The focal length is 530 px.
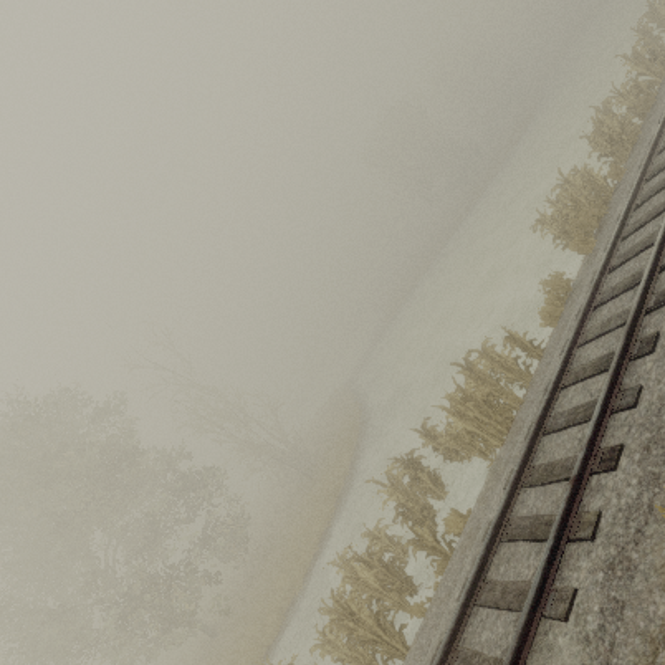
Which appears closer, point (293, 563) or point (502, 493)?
point (502, 493)

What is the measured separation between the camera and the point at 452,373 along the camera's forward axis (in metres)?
19.9

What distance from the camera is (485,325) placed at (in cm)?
2008

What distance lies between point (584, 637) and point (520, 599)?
4.05 ft

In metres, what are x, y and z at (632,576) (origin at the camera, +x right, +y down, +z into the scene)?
(3.22, 2.61, 5.22)

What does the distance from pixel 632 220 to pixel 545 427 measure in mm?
5458

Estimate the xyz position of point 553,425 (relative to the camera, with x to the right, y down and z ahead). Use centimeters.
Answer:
(367, 155, 836)

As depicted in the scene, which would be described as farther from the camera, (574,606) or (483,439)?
(483,439)

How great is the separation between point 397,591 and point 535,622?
5479mm

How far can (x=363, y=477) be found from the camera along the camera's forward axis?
71.4 feet

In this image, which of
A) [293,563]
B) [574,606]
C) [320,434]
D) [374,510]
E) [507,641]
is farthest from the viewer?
[320,434]

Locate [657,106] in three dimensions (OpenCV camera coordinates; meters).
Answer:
(9.54, -6.55, 15.28)

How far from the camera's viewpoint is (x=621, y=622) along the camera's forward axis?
4.98 m

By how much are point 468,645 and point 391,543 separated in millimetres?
5640

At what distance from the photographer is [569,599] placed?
554 centimetres

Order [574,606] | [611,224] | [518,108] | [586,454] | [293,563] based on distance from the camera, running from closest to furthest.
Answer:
[574,606]
[586,454]
[611,224]
[293,563]
[518,108]

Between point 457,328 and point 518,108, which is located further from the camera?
point 518,108

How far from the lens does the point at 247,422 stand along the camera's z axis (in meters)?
31.7

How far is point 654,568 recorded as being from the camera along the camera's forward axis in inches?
199

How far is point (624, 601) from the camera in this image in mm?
5106
